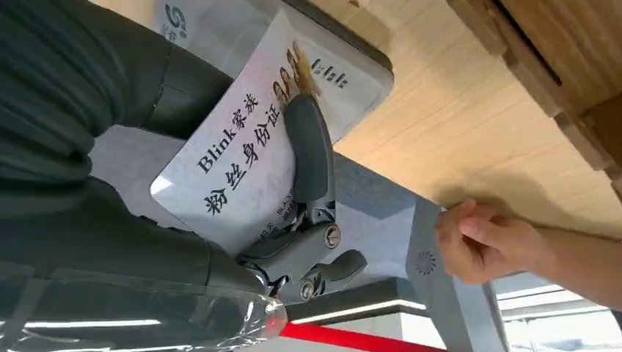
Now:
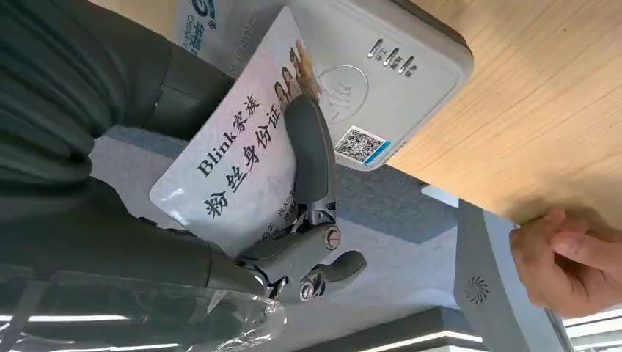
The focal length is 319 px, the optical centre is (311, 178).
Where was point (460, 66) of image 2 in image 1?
[380, 83]
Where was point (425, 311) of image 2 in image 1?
[381, 281]
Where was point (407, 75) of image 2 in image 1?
[340, 86]
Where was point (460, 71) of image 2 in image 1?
[381, 86]
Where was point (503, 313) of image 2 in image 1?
[445, 284]
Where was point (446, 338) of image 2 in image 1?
[398, 306]
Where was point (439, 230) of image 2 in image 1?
[399, 208]
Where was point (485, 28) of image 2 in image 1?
[410, 50]
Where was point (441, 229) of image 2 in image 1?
[401, 206]
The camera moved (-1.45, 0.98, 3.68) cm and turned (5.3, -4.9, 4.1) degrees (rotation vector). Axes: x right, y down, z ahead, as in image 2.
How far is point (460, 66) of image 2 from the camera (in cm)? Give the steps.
Match in image 1: (380, 83)
Lens distortion: small
Corrected for the turn = (380, 83) rotated by (-5.3, 4.9, -4.1) degrees = (401, 107)
Disparity in x = 401 − 460 = -59 px
Pixels from centre = 401 − 311 = 90 px
Depth = (focal length × move right − pixels from centre × move ahead) ÷ disparity = (319 × (-1.45) − 90 × 3.68) ÷ (-59) = (-462.55 − 331.2) ÷ (-59) = -793.75 ÷ (-59) = 13.5 cm
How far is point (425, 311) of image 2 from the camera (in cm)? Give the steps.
Match in image 1: (381, 281)
Lens distortion: small
Corrected for the turn = (381, 281) rotated by (-5.3, 4.9, -4.1) degrees = (422, 311)
Disparity in x = 422 − 425 = -3 px, too small to triangulate
Estimated depth ≈ 301.2 cm
